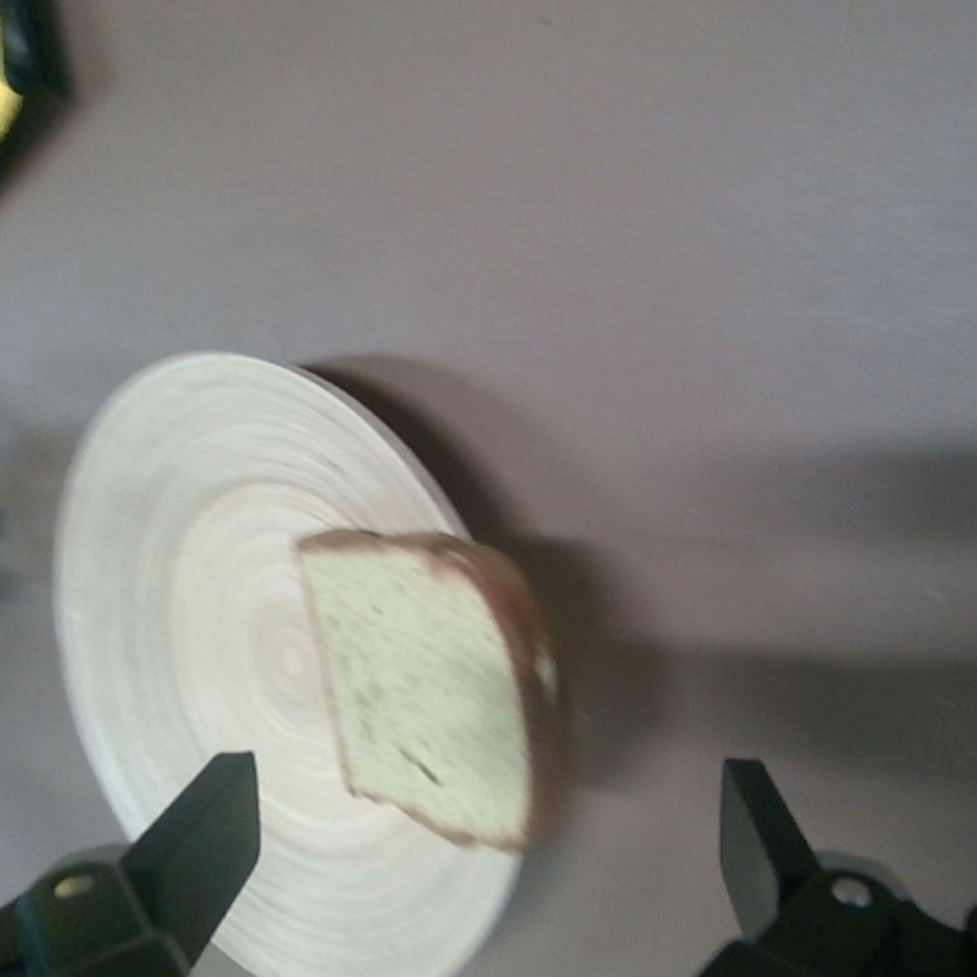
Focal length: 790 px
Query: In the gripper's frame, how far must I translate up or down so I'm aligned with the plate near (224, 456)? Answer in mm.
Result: You'd move 52 millimetres up.
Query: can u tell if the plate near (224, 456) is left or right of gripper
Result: Going by the photo, left.
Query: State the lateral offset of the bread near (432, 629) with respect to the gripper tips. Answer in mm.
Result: Just about 28 millimetres to the left.
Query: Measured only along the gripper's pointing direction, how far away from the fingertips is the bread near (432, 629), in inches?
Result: 4.3 inches ahead.
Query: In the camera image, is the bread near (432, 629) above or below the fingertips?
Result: In the camera image, the bread near (432, 629) is above the fingertips.
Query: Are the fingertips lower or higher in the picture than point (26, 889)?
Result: The fingertips are higher in the picture.
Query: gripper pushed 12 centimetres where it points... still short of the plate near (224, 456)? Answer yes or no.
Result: Yes.
